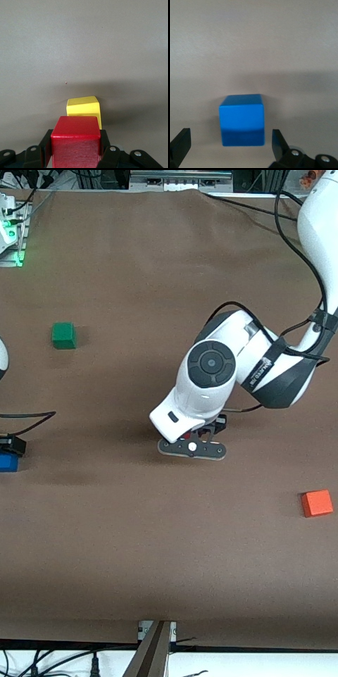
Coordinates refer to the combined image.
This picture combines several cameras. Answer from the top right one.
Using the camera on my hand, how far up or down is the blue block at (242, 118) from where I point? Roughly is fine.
21 mm up

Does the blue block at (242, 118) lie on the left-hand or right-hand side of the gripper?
Right

